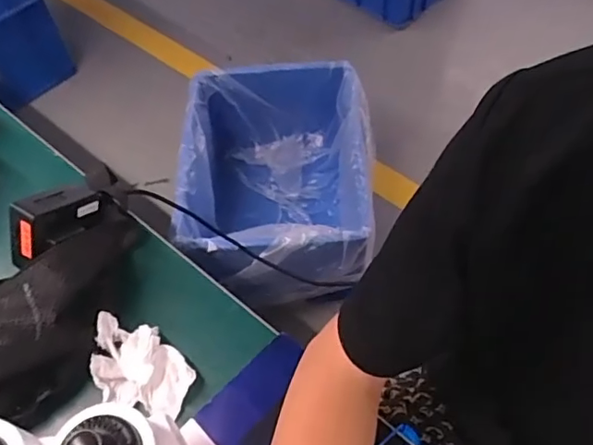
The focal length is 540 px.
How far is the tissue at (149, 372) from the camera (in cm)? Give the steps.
Opposite edges: (92, 354), (194, 382)
Physical span: about 9.5 cm
Span in the image = sqrt((194 - 92)^2 + (382 - 354)^2) = 106 px
Depth = focal length * physical span / span in the image = 540 * 9.5 / 106 = 48.4 cm
